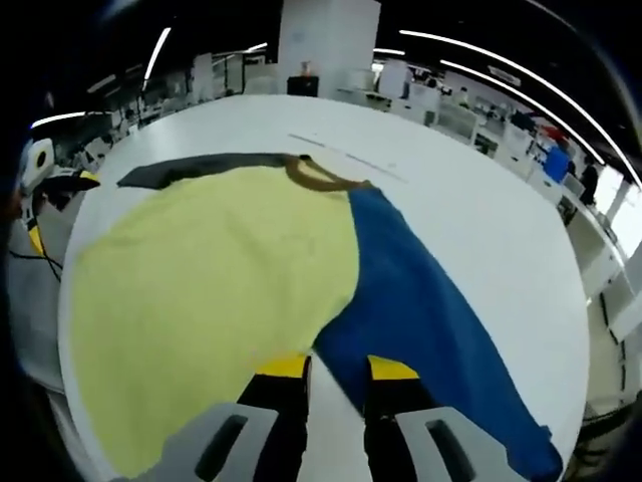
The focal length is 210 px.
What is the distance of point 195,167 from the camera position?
29.8cm

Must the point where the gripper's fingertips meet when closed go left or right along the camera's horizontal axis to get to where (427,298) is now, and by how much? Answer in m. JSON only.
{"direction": "right", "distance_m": 0.068}

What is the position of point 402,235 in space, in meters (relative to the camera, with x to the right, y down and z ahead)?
(0.072, -0.024, 0.209)

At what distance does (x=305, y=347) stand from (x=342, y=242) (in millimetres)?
102

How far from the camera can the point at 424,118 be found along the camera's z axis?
1.636 metres

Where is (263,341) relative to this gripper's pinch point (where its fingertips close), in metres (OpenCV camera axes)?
(-0.058, 0.001, 0.004)

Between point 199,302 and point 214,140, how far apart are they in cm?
46.4

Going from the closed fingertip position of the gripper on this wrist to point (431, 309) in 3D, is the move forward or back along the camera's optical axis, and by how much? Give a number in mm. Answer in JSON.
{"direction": "forward", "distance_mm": 29}

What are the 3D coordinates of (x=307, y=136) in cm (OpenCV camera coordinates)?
(-5.7, -27.6, 42.1)

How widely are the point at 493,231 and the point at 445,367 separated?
0.775 ft

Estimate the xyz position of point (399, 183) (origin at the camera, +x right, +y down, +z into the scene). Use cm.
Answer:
(10.3, -11.6, 30.3)

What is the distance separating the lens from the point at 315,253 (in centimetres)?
18.4

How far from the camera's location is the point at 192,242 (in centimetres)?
18.3

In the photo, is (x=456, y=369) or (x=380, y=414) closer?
(x=380, y=414)

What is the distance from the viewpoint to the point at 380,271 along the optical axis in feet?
0.584

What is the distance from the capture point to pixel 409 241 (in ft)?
0.671

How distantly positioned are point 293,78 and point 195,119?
6.743 ft

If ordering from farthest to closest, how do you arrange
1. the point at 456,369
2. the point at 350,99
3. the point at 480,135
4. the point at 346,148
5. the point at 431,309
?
1. the point at 350,99
2. the point at 480,135
3. the point at 346,148
4. the point at 431,309
5. the point at 456,369

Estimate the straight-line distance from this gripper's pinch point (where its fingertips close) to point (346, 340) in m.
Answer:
0.010

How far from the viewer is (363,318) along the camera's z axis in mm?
150

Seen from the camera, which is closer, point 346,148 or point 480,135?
point 346,148

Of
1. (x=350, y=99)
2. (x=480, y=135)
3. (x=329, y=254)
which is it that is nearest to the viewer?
(x=329, y=254)

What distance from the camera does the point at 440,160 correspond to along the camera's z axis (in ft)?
1.378

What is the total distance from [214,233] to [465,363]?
0.257 meters

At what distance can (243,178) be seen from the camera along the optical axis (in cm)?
26.5

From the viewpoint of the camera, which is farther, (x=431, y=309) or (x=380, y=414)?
(x=431, y=309)

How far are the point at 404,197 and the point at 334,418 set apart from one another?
26.9cm
